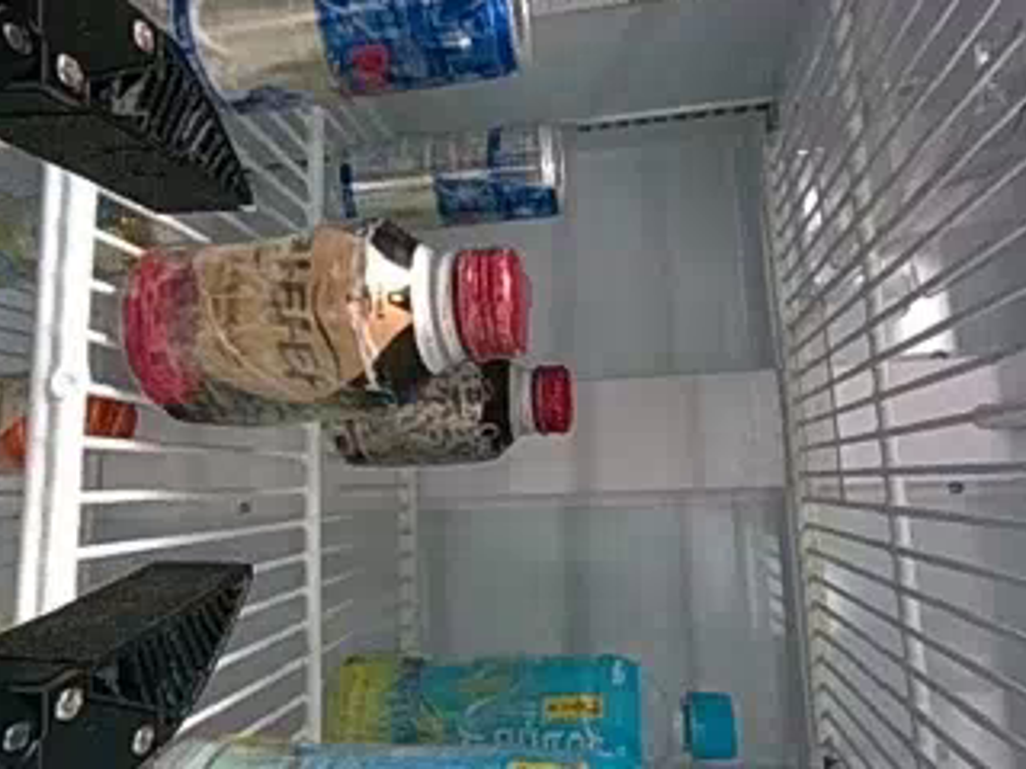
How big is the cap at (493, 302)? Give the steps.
Physical span ≈ 3.4 cm
Edges: (493, 251), (493, 357)
Span in the image = 357 - 251 = 106 px
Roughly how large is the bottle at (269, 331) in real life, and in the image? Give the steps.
Physical span ≈ 13.0 cm
Edges: (126, 353), (525, 292)
Span in the image = sqrt((525 - 126)^2 + (353 - 292)^2) = 404 px
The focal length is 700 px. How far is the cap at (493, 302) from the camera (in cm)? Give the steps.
Distance = focal length * physical span / span in the image = 700 * 3.4 / 106 = 22.5 cm
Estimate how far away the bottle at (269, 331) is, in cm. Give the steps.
Distance = focal length * physical span / span in the image = 700 * 13.0 / 404 = 22.5 cm
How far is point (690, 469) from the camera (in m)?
0.495
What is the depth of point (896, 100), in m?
0.289
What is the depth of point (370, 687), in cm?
35.0
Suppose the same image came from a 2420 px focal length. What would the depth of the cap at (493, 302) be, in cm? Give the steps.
Distance = focal length * physical span / span in the image = 2420 * 3.4 / 106 = 77.6 cm
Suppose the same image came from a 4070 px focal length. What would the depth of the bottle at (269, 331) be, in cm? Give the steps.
Distance = focal length * physical span / span in the image = 4070 * 13.0 / 404 = 131.0 cm
